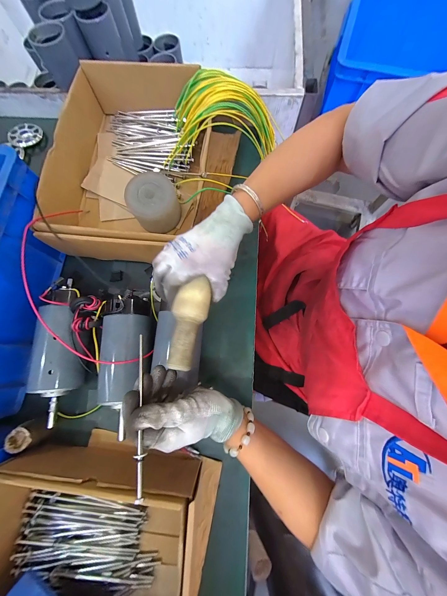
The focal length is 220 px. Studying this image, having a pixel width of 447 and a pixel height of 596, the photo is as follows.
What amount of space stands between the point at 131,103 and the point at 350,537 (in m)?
0.788

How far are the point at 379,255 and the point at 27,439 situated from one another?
19.88 inches

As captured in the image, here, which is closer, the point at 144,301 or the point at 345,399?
the point at 345,399

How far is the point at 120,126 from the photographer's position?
18.92 inches

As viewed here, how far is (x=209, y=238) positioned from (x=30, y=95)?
0.626m

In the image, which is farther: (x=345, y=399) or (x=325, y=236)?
(x=325, y=236)

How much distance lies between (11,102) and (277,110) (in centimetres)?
62.5

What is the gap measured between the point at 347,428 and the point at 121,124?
2.231 ft

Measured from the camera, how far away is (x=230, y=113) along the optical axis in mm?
404

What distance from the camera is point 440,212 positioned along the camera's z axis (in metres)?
0.179

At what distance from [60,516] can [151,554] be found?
0.468 feet

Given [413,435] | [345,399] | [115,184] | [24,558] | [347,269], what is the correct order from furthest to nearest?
[115,184] > [24,558] > [347,269] > [345,399] > [413,435]

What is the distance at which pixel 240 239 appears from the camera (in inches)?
10.77

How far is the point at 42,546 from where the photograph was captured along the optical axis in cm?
30.1

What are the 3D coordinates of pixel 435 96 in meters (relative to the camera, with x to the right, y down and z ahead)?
(0.193, -0.183, 0.196)

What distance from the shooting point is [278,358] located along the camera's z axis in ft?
1.414

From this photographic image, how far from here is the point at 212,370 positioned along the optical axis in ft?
1.245

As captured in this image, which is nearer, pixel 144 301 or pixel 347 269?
pixel 347 269

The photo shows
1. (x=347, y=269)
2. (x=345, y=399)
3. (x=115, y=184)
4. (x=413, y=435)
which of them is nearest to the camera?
(x=413, y=435)

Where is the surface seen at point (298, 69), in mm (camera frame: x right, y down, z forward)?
(166, -506, 477)

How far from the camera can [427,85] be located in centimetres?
20.0

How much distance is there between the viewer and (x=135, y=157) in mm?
459

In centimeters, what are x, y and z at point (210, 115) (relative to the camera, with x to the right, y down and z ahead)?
(-2.3, -33.3, 39.2)
